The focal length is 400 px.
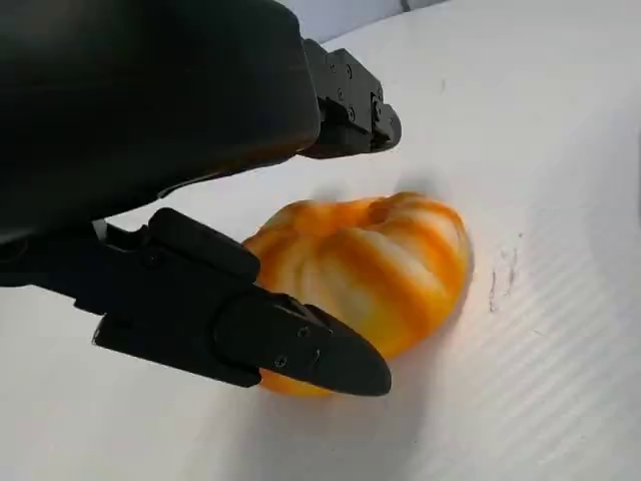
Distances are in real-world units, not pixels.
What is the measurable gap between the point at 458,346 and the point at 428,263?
33mm

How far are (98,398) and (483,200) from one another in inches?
9.04

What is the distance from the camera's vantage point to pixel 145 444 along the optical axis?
0.179m

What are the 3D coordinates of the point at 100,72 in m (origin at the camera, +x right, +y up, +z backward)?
(-0.032, 0.024, -0.055)

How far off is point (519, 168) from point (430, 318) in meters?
0.099

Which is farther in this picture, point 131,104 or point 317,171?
point 317,171

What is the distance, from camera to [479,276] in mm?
159

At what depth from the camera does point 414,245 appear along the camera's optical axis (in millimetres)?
143

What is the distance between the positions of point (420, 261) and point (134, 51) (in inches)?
4.27

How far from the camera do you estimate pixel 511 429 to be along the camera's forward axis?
0.386 feet

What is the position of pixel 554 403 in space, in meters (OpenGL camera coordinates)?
(0.068, -0.049, -0.117)

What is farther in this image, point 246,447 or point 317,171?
point 317,171

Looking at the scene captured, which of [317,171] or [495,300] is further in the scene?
[317,171]

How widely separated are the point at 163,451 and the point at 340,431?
0.086m

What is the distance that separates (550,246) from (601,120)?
8.0 centimetres

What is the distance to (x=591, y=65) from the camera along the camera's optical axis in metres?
0.215

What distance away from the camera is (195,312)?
3.31 inches

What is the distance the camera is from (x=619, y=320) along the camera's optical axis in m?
0.124

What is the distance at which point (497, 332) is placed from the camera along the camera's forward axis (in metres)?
0.140

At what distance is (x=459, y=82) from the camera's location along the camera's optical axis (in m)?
0.262

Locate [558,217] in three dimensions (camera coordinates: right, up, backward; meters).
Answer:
(0.095, 0.010, -0.160)

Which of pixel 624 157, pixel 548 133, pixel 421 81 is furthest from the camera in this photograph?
pixel 421 81

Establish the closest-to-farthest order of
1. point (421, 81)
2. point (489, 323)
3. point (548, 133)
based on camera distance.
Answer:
point (489, 323) → point (548, 133) → point (421, 81)
